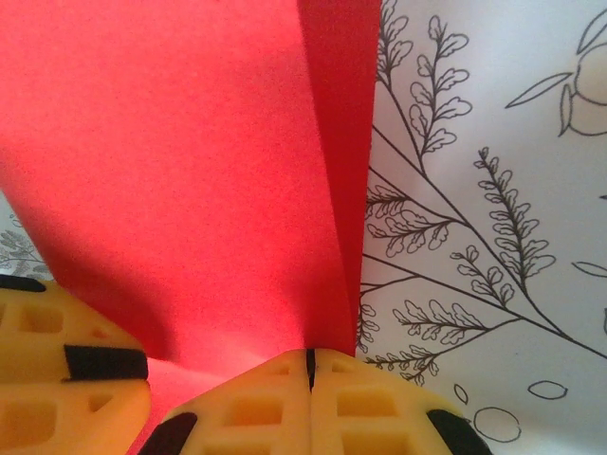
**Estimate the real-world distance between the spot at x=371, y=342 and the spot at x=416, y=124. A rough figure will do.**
approximately 2 in

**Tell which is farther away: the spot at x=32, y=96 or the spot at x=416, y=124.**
the spot at x=32, y=96

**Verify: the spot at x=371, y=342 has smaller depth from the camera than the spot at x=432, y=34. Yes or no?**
no

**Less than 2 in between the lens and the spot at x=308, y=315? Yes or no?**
no

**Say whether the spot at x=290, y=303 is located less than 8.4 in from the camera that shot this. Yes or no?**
yes

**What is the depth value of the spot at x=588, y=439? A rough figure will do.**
approximately 3 in

